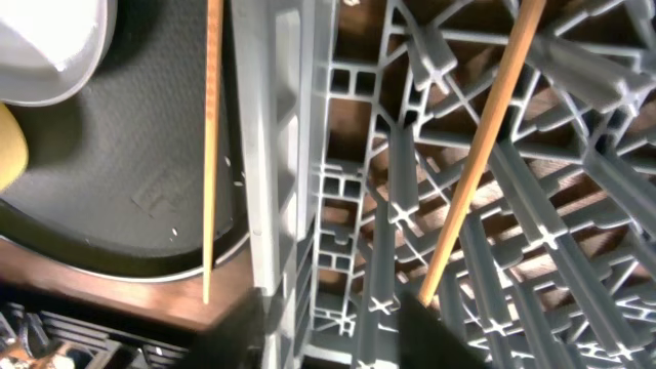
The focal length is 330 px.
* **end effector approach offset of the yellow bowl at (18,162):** 165 millimetres
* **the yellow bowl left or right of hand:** left
